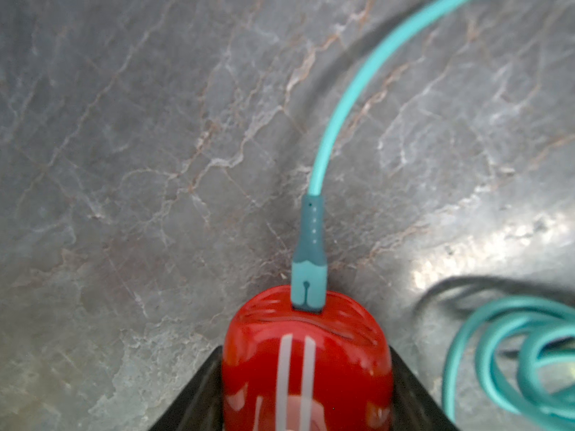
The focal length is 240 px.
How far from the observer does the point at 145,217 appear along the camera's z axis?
0.100 meters

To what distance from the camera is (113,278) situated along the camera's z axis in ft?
0.367

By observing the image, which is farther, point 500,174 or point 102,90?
point 102,90

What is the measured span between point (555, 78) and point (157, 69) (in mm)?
117

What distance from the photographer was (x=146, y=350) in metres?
0.120

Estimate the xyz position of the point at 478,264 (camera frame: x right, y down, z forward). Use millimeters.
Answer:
(64, 15, 76)

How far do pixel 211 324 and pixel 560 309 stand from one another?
12.3 cm

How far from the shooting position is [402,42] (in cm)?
6.6

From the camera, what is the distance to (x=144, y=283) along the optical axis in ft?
0.357

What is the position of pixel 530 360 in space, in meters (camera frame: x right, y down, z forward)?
(0.067, 0.038, 0.061)

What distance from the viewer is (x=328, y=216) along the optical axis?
0.083 meters

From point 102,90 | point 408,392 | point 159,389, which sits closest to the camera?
point 408,392

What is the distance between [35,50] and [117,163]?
0.141 feet

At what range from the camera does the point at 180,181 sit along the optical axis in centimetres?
9.2

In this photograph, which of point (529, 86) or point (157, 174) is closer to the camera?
point (529, 86)

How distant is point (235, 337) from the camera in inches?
2.65

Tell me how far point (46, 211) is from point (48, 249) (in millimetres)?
17

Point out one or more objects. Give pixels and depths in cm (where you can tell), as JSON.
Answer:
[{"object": "teal cable plug", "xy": [308, 276]}, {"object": "grey marbled tabletop", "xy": [110, 187], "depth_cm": 9.9}]
